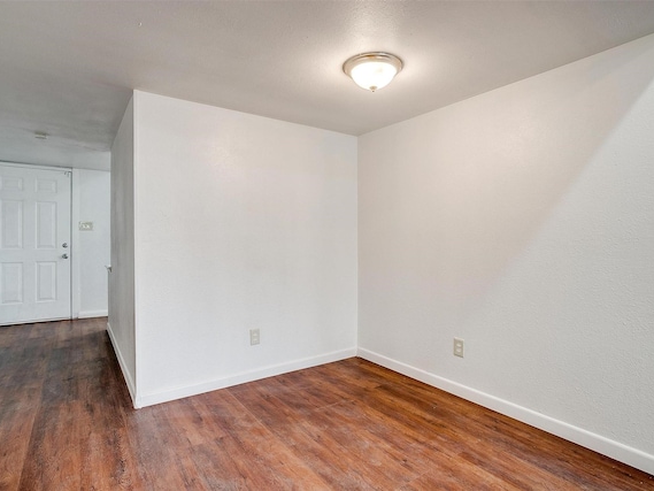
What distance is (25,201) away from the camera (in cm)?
485

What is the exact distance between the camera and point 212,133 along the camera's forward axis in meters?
2.81

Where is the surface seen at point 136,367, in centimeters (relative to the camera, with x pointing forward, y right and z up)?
(253, -131, -83)

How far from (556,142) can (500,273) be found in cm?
86

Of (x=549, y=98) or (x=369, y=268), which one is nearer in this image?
(x=549, y=98)

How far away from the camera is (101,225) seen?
5.36m

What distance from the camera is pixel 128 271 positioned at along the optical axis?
111 inches

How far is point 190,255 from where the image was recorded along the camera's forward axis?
2724mm

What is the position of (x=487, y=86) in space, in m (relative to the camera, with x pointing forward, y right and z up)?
(2.48, 1.05, 1.04)

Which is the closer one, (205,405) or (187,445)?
(187,445)

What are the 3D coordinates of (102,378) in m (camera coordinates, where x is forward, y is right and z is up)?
(3.02, -1.84, -1.10)

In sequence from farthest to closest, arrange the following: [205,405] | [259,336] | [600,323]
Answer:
[259,336], [205,405], [600,323]

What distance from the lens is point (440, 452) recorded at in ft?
6.64

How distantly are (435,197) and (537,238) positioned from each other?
818 millimetres

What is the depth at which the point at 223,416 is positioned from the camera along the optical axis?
2.40m

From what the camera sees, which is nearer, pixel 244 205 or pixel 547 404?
pixel 547 404

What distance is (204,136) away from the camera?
9.08ft

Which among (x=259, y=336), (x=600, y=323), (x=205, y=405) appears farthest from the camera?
(x=259, y=336)

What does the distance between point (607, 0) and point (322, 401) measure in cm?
267

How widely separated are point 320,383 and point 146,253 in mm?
1642

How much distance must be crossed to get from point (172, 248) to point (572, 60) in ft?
8.99

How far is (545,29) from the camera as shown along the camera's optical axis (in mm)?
1806

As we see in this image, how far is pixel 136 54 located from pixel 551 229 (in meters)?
2.55
